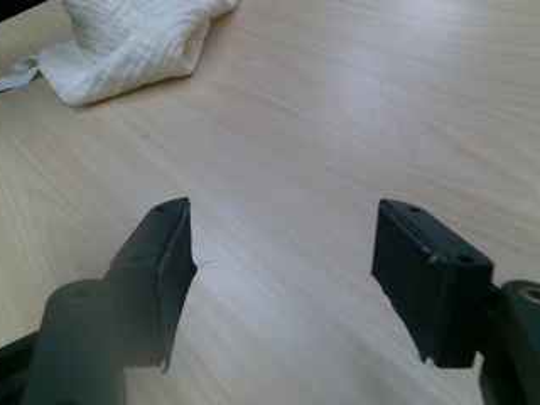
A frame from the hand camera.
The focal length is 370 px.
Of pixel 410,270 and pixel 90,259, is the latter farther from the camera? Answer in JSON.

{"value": true}

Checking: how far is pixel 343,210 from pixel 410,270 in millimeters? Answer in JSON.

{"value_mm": 99}

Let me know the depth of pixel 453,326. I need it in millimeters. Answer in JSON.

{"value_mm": 73}

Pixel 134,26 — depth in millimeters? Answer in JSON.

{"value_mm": 304}

